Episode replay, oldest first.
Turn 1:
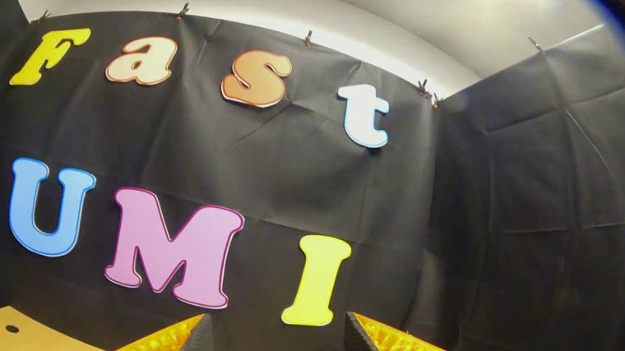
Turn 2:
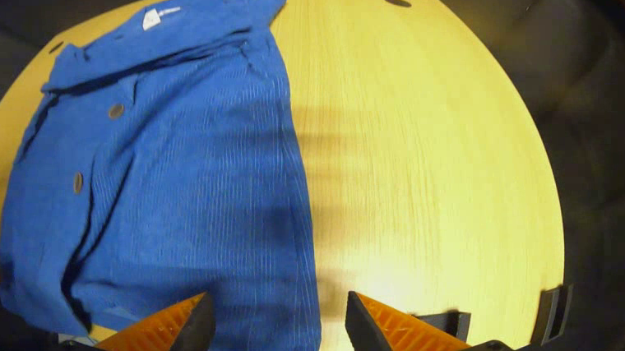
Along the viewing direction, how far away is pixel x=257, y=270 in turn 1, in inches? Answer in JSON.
{"answer_in": 27.0}
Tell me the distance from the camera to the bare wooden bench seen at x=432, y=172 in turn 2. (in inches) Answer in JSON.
{"answer_in": 9.1}
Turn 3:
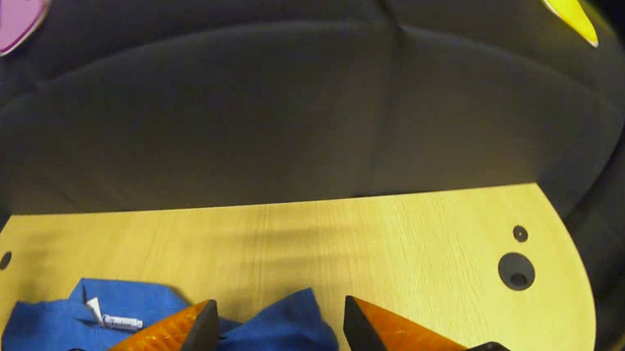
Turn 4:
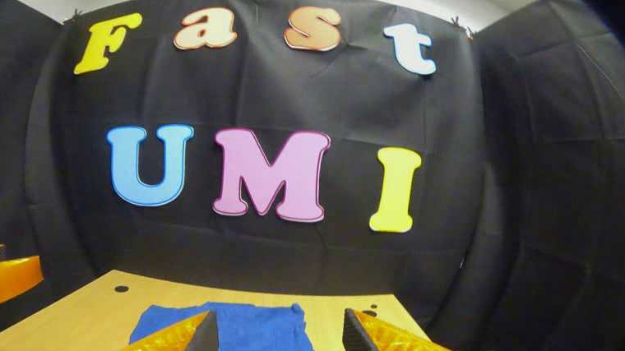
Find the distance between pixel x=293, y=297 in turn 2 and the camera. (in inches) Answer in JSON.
{"answer_in": 6.7}
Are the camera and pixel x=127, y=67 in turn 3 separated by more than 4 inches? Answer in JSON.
{"answer": true}
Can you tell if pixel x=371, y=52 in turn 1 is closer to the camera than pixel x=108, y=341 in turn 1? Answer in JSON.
{"answer": false}
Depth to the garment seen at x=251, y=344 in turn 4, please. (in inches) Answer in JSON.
{"answer_in": 12.0}
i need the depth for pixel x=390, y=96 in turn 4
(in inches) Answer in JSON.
{"answer_in": 21.0}
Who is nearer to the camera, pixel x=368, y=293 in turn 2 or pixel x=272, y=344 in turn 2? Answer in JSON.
{"answer": "pixel x=272, y=344 in turn 2"}
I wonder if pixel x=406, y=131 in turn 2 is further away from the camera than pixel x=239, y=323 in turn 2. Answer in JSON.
{"answer": true}
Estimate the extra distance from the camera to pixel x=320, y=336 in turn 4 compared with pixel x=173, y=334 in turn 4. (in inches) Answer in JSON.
{"answer_in": 11.2}
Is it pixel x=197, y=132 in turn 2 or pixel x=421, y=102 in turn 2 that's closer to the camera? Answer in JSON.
{"answer": "pixel x=197, y=132 in turn 2"}
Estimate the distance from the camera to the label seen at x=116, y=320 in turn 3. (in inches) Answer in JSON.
{"answer_in": 7.1}
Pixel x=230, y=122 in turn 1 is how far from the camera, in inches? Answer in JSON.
{"answer_in": 31.2}
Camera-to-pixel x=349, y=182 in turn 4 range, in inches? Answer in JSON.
{"answer_in": 20.8}
